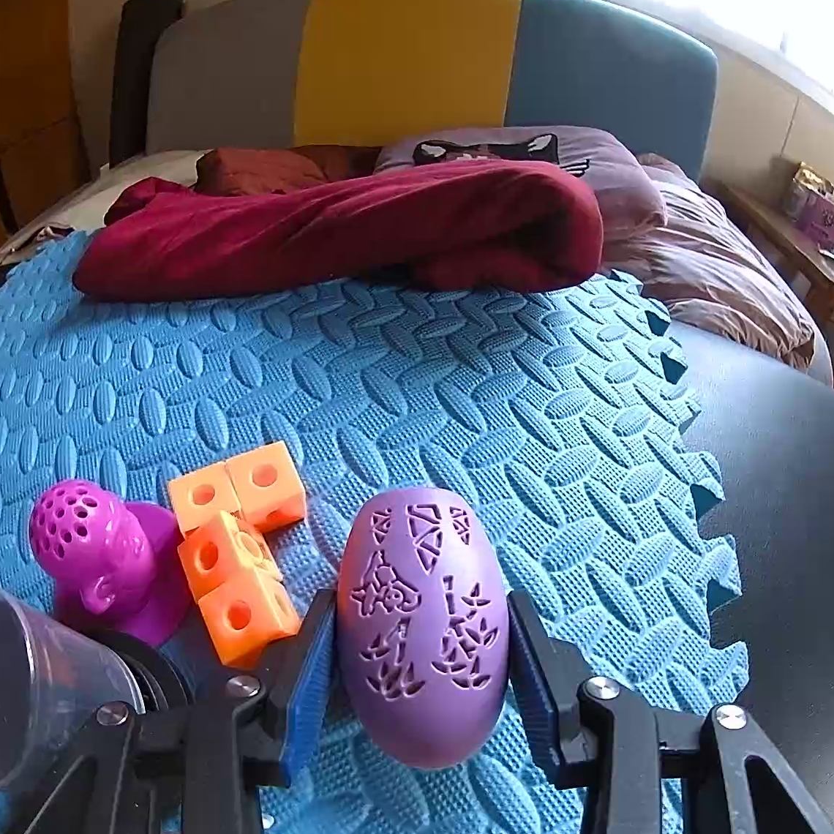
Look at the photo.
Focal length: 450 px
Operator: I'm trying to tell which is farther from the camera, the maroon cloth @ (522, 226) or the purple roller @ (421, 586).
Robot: the maroon cloth
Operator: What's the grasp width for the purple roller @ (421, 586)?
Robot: 1.6 inches
